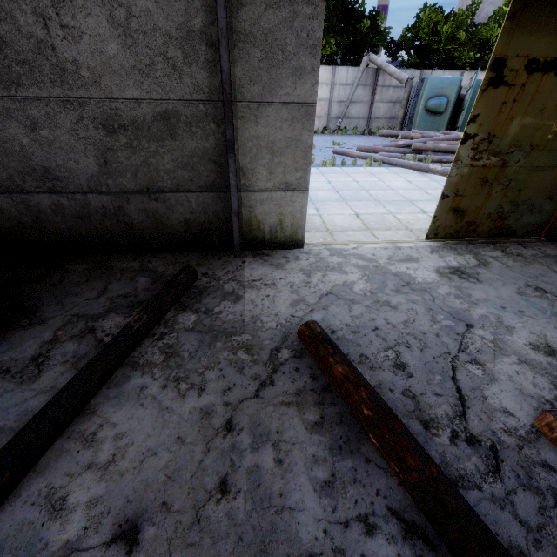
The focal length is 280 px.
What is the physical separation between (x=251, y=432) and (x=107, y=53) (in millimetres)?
4951

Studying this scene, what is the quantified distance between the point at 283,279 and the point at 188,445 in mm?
2821

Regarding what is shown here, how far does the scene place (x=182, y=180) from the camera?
466 cm

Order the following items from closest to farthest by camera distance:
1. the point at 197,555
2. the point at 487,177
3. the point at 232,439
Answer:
1. the point at 197,555
2. the point at 232,439
3. the point at 487,177

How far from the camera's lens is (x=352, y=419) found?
283 cm

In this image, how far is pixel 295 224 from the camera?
5.35 metres

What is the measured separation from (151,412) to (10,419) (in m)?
1.35

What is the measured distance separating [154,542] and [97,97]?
512 centimetres

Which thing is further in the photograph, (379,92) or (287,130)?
(379,92)

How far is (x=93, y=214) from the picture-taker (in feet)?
15.9

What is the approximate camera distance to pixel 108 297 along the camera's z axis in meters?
4.28

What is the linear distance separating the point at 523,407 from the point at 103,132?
6.44 m

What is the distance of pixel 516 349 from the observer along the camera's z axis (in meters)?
3.64

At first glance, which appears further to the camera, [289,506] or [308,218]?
[308,218]

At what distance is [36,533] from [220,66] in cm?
504

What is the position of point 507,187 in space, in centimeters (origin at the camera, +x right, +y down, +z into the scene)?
(460, -183, 559)

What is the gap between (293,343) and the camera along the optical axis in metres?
3.62

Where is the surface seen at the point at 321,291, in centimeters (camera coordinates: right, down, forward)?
(70, 22, 452)

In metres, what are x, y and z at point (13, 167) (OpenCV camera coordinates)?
(-4.09, -1.71, 4.30)

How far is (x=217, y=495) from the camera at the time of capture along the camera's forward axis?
228cm

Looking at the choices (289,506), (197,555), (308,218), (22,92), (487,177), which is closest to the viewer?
(197,555)

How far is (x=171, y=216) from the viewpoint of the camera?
4996 millimetres

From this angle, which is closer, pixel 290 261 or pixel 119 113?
pixel 119 113
